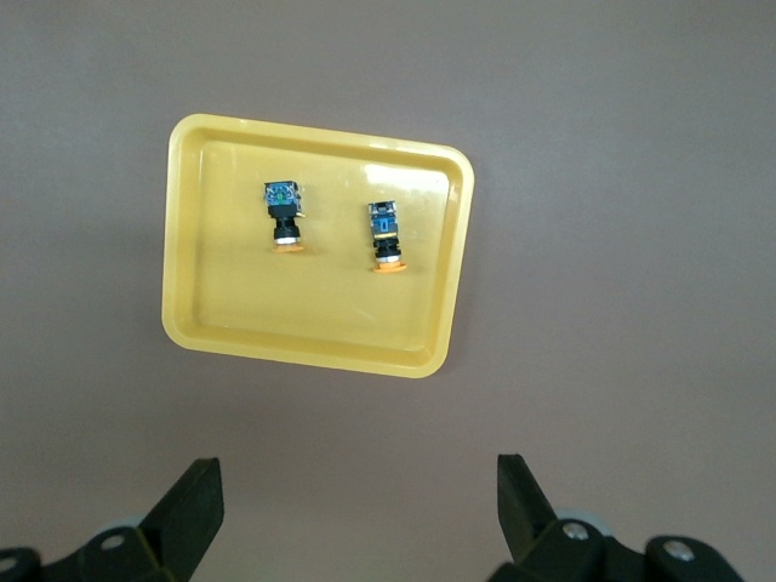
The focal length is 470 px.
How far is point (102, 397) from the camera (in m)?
0.590
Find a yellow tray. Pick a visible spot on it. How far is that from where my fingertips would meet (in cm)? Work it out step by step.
Where the fingertips would meet: at (359, 463), depth ≈ 16.4 cm
Yellow tray: at (313, 306), depth ≈ 56.4 cm
Forward = object depth - fingertip depth = 56.4 - 16.4 = 40.0 cm
Right of the fingertips ≈ -8.2 cm
Down from the fingertips ≈ -4.4 cm
Straight-line distance = sqrt(forward^2 + right^2 + down^2) = sqrt(40.0^2 + (-8.2)^2 + (-4.4)^2) = 41.1 cm
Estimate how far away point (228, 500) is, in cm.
61.3
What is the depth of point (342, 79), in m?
0.514
